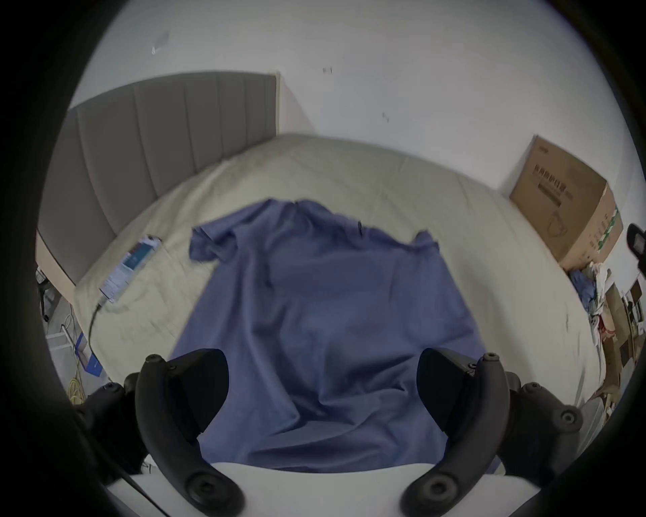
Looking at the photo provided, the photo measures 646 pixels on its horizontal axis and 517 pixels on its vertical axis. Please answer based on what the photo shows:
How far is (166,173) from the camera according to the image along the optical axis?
1.237ft

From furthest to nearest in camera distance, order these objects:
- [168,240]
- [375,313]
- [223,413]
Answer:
[168,240]
[375,313]
[223,413]

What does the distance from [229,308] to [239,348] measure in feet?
0.160

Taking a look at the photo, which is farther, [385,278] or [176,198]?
[176,198]

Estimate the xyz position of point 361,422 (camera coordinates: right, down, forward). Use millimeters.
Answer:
(35, 151, 132)

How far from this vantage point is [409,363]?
0.584ft

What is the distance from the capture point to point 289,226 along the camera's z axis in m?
0.312

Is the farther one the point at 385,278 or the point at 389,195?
the point at 389,195

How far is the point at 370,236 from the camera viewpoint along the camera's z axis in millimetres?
302

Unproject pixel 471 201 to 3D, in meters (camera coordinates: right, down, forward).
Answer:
(0.540, -0.212, 0.537)

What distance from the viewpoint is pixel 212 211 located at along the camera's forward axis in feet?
1.119

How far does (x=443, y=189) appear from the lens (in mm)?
552

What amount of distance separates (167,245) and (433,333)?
1.448 ft

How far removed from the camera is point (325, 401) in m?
0.146

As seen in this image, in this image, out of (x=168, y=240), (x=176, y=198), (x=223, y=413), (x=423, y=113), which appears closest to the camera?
(x=223, y=413)

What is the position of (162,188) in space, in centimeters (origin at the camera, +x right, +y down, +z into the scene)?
(-44.7, -19.7, 38.2)

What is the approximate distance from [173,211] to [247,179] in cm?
20.5

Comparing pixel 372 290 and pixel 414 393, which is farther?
pixel 372 290

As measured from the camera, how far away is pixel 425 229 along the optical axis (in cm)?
36.0

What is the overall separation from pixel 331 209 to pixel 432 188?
1.323 feet

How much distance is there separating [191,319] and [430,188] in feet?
2.261

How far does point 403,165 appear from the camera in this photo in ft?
2.179

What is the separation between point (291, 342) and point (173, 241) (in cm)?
27.8
